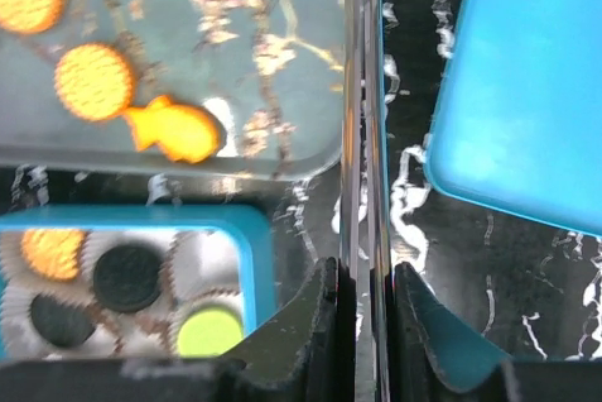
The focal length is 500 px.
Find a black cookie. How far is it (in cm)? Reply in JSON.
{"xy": [126, 271], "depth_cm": 32.6}
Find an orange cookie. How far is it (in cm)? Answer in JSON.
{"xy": [94, 75], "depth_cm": 31.1}
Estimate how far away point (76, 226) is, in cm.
28.5
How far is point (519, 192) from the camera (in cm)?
32.4
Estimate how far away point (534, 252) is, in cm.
33.5
